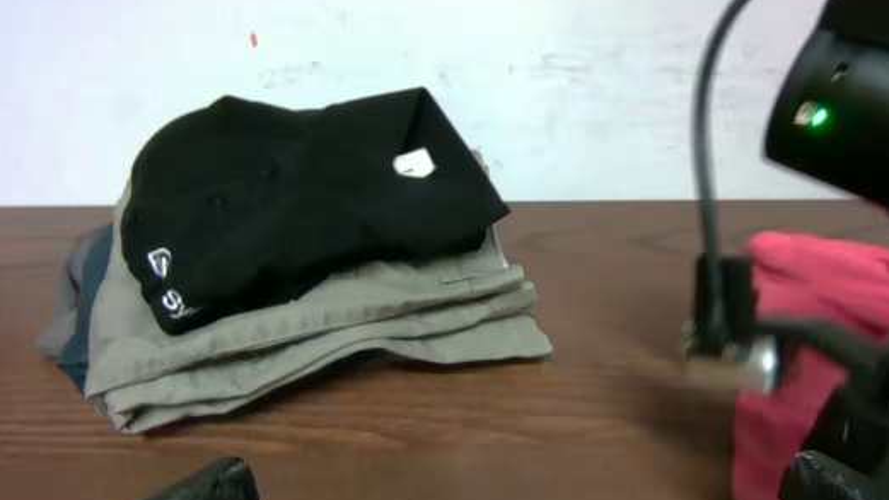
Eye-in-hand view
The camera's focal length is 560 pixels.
Judging from the image, the black garment at (272, 198) is about 22.8 centimeters long.
